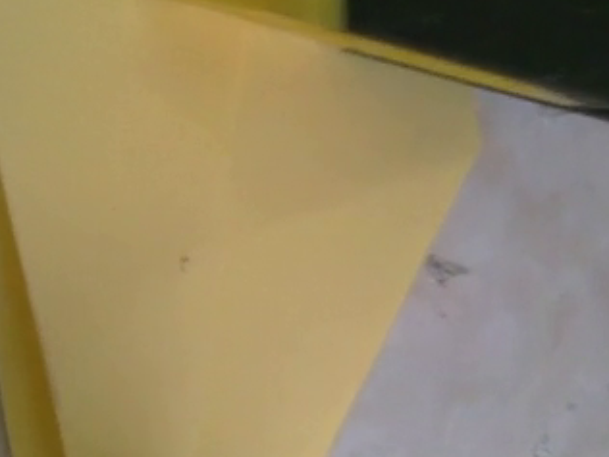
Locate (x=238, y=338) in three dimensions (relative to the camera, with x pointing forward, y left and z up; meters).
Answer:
(0.119, 0.011, -0.017)

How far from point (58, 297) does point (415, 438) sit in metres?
0.078

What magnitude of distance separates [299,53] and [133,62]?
3.1 cm

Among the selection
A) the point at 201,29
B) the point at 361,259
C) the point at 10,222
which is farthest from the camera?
the point at 361,259

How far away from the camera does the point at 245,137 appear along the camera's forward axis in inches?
4.77

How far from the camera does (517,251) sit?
168 millimetres

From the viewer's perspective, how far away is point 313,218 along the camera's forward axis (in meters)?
0.130

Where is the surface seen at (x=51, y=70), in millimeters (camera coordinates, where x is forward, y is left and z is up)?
(101, 33, 21)

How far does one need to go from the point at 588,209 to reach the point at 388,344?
0.076 metres

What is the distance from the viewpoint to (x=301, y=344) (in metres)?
0.128

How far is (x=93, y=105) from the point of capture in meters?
0.104

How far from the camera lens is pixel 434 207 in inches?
5.92

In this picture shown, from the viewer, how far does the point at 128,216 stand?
0.352ft

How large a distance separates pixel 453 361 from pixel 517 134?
52 mm

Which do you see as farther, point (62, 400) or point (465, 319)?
point (465, 319)

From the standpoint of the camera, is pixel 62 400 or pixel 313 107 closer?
pixel 62 400

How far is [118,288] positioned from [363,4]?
0.055 m

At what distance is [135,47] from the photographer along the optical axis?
109 millimetres

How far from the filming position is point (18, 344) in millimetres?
96

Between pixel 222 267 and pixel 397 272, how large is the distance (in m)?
0.040

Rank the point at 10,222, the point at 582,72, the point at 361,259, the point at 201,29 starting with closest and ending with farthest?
the point at 582,72, the point at 10,222, the point at 201,29, the point at 361,259

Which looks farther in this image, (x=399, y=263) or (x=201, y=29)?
(x=399, y=263)

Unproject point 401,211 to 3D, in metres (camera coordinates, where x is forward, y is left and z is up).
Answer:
(0.144, -0.018, 0.003)
